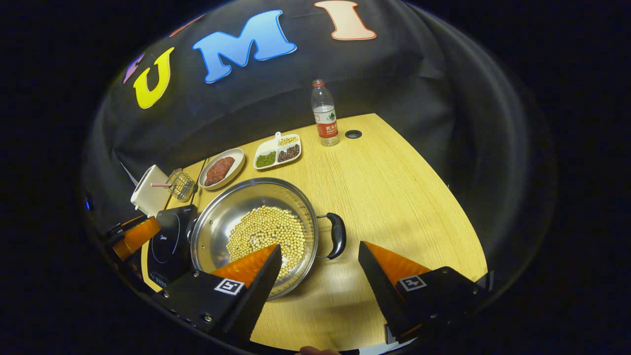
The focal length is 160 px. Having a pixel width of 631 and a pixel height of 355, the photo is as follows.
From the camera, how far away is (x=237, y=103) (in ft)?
1.48

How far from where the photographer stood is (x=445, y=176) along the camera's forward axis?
24.93 inches

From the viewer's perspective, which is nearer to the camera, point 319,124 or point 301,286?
point 301,286

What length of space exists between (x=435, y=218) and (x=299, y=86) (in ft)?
1.87

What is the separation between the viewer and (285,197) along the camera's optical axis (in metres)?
0.30

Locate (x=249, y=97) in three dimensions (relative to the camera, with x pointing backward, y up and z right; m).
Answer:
(-0.444, 0.332, -0.234)

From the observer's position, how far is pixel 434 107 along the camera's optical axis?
0.46 meters

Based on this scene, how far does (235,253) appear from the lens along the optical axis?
0.26 metres

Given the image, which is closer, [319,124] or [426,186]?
[426,186]

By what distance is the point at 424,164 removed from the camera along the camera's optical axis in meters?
0.33

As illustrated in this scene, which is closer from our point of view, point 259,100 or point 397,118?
point 259,100

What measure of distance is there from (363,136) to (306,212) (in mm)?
342

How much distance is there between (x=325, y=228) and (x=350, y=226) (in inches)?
1.81

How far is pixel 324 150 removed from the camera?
1.473ft

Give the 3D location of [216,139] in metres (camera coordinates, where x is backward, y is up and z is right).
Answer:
(-0.547, 0.199, -0.420)

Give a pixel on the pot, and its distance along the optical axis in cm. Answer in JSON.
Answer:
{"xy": [256, 231], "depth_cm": 29.8}

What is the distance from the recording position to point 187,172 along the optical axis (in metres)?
0.57

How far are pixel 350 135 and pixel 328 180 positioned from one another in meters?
0.21
